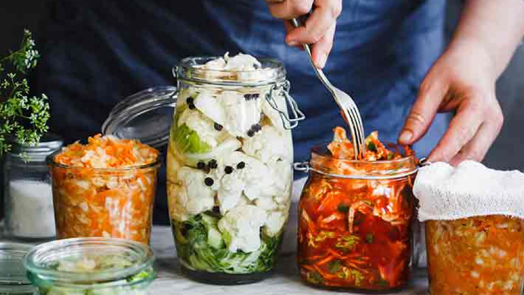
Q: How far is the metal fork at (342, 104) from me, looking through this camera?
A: around 1182 mm
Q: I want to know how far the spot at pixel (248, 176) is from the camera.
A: around 1110 mm
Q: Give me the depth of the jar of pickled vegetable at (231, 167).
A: around 1108 mm
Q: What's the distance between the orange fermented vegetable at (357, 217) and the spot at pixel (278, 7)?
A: around 212 mm
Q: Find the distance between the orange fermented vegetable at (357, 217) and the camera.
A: around 1114 mm
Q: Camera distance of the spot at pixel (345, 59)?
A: around 1459 mm
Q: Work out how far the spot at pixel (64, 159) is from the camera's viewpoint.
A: around 1153 mm
